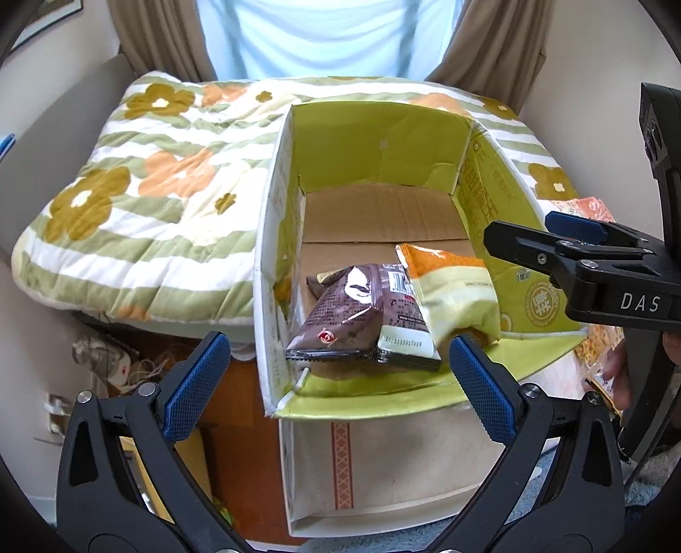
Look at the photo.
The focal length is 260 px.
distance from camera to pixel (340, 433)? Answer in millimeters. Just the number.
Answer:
211
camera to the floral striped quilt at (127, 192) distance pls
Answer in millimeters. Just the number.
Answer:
509
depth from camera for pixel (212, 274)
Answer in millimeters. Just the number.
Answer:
479
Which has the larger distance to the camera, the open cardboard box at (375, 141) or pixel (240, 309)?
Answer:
pixel (240, 309)
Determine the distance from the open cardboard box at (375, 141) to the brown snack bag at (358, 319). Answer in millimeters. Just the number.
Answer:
235
